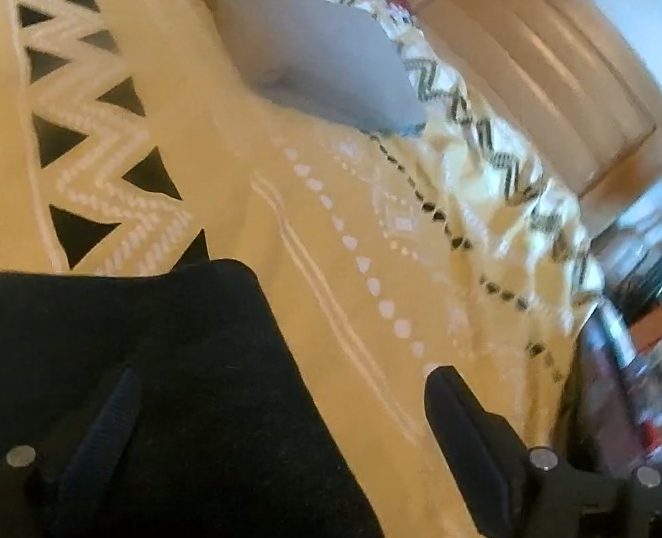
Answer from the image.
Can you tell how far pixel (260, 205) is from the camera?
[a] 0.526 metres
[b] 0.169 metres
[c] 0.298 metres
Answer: c
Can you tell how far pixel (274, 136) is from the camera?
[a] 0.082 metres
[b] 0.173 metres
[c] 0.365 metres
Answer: c
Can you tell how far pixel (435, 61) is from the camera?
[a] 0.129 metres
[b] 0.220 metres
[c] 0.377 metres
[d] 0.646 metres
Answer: d
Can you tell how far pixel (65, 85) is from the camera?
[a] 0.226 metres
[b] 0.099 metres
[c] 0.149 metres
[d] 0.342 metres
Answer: a
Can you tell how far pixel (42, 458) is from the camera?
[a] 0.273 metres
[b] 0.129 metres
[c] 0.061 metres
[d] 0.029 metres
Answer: c
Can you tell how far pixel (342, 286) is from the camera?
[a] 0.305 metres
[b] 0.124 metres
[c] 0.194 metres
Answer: a
